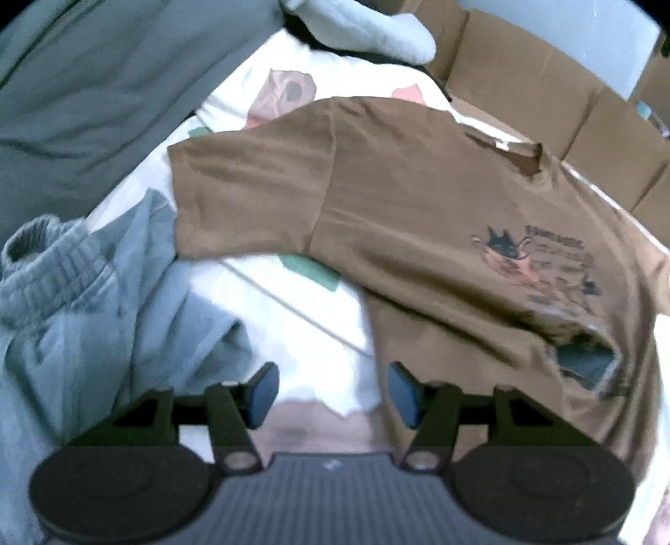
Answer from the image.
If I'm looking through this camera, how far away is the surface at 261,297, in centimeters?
The surface at 261,297 has a depth from the camera of 23.8 centimeters.
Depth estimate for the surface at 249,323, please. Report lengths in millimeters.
Measured from the camera, the surface at 249,323 is 228 millimeters away.
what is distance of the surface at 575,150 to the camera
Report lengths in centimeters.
From where the picture was taken, the surface at 575,150 is about 43.7 centimeters away.
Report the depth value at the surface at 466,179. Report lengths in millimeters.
The surface at 466,179 lies at roughly 337 millimeters from the camera.
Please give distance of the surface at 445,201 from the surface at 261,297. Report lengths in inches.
distance from the surface at 445,201 to the surface at 261,297 is roughly 8.7 inches
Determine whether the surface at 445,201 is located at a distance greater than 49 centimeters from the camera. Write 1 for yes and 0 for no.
0
